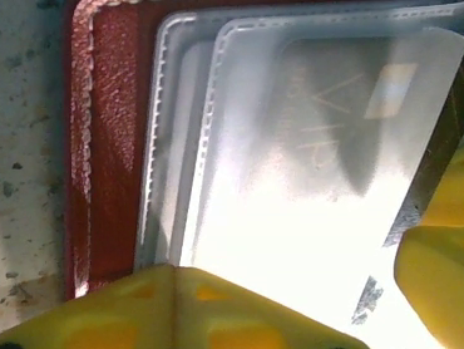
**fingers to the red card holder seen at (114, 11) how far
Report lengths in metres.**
around 0.06 m

